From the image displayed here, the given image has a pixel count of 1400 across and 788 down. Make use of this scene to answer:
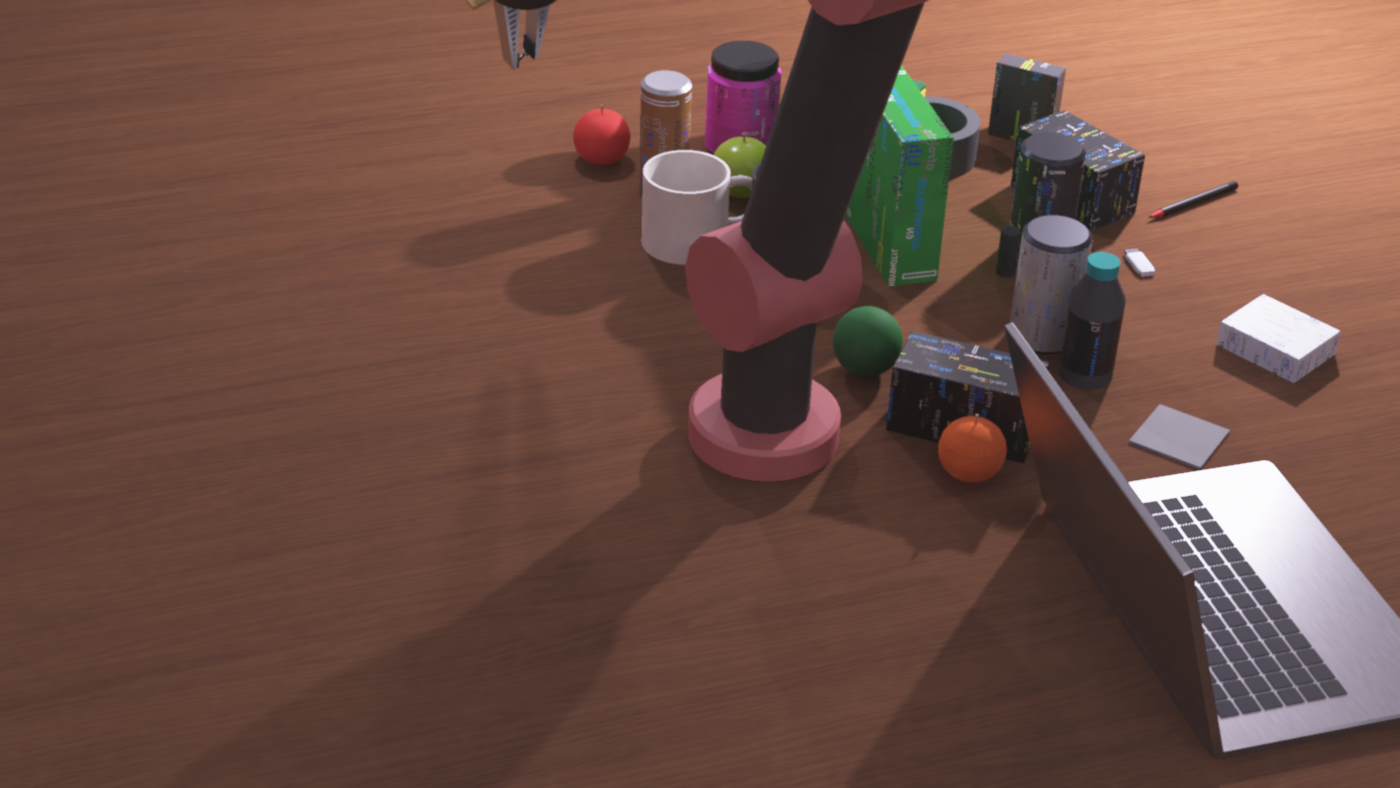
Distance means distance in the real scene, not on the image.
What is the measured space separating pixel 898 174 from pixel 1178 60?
67.1 centimetres

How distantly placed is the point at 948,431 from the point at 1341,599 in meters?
0.363

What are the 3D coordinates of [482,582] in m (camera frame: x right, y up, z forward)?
(-0.181, -0.157, 1.830)

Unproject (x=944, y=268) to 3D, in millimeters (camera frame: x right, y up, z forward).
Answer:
(251, 129, 2259)

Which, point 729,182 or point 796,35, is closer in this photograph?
point 729,182

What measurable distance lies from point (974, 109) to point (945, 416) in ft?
2.171

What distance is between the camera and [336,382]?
205.7 cm

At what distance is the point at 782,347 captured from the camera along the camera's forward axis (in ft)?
6.241

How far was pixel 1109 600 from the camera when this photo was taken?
1.832 m

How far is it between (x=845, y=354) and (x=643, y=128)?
0.395 meters

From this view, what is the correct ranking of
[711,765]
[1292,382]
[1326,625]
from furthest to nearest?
1. [1292,382]
2. [1326,625]
3. [711,765]

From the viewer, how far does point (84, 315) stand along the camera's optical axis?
2.134m

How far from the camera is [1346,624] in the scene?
1807 millimetres

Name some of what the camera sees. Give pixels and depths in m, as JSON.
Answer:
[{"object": "box", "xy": [955, 391], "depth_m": 1.974}, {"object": "plug", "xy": [1139, 262], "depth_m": 2.268}]

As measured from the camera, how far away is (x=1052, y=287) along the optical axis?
2088 millimetres

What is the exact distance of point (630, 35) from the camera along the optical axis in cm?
267.1

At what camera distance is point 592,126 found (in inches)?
93.42

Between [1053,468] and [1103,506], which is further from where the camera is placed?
[1053,468]
